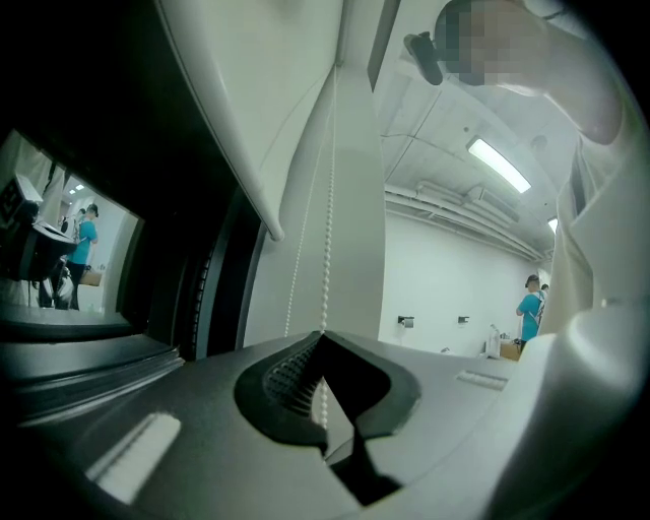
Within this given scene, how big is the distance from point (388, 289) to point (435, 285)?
843 millimetres

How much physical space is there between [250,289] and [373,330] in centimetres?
21.8

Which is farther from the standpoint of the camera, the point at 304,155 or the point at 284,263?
the point at 304,155

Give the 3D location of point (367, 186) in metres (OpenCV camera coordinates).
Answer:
(0.096, -0.159, 0.313)

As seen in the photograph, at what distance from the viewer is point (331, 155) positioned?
33.1 centimetres

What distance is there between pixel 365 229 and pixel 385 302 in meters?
1.95

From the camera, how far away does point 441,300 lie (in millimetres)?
2021

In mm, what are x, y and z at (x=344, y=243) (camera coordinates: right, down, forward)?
(39, -28, 278)

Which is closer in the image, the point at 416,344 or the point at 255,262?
the point at 255,262

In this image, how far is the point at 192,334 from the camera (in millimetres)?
156

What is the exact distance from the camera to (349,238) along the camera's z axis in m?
0.28

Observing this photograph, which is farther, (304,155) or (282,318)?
(304,155)

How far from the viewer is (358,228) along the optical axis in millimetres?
287

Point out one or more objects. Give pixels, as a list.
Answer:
- bead chain (327, 247)

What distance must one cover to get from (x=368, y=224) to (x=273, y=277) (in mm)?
202

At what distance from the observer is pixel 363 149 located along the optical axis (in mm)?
344

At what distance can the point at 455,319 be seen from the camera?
6.456ft

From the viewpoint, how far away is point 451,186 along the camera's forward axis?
1751 millimetres
